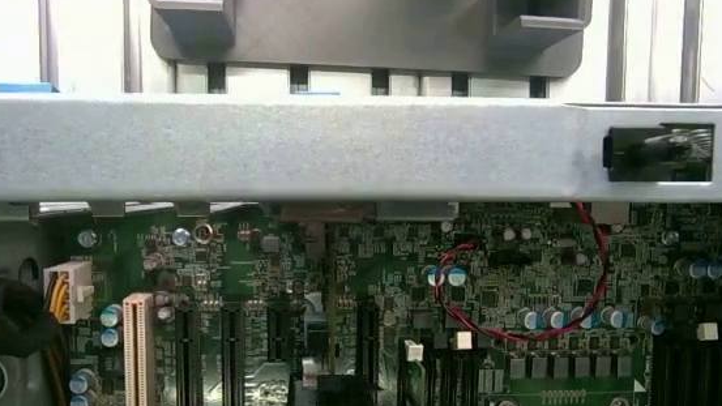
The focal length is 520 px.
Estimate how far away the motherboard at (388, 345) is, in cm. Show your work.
Actual size ≈ 27.3 cm
Edges: (70, 344), (652, 347)
Size in pixels = √((652 - 70)² + (347 - 344)²) = 582 px
Depth = focal length · actual size / size in pixels = 520 · 27.3 / 582 = 24.4 cm
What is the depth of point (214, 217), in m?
0.231
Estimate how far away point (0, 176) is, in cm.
7.9
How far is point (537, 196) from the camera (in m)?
0.085
